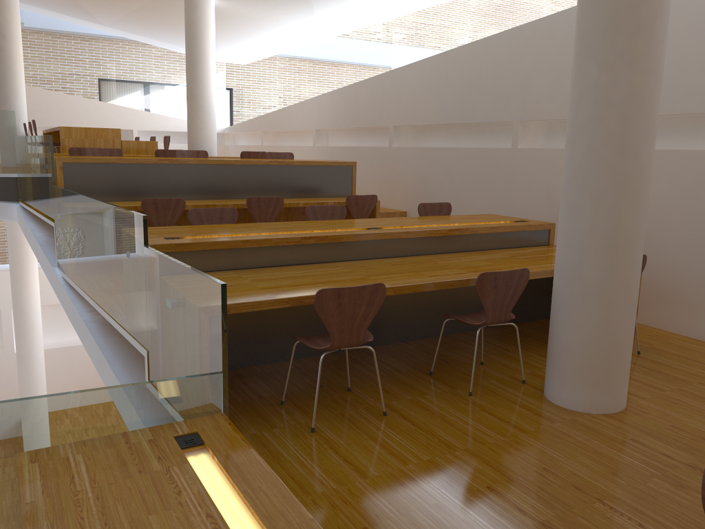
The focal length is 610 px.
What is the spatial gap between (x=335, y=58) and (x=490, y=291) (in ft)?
22.1

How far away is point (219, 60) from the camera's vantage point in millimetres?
13329

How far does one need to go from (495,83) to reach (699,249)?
2.64 metres

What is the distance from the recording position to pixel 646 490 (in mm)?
2457

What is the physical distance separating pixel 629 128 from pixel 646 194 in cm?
35

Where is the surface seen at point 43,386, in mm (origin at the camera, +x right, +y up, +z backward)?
(-5435, -2146, -10722)

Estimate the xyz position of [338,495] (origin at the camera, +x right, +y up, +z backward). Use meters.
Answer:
(-0.05, -0.89, -2.36)

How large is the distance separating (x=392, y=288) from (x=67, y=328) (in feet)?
37.7

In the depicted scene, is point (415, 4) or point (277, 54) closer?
point (415, 4)

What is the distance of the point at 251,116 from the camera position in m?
12.3

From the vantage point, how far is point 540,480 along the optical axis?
2509 mm

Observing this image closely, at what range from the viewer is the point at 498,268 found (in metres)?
3.88

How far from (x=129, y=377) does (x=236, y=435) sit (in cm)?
196

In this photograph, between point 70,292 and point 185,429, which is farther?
point 70,292

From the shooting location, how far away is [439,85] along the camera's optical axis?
272 inches

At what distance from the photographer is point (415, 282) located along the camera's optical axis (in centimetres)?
339

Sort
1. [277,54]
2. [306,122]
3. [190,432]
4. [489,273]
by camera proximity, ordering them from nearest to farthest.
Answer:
1. [190,432]
2. [489,273]
3. [306,122]
4. [277,54]

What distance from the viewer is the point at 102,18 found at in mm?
11244

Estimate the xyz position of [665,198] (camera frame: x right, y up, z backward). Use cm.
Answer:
(240, 50, -467)

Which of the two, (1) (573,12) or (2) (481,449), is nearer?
(2) (481,449)

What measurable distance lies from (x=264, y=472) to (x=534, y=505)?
105 centimetres

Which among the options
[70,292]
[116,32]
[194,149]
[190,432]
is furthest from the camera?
[116,32]

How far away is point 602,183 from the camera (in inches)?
117
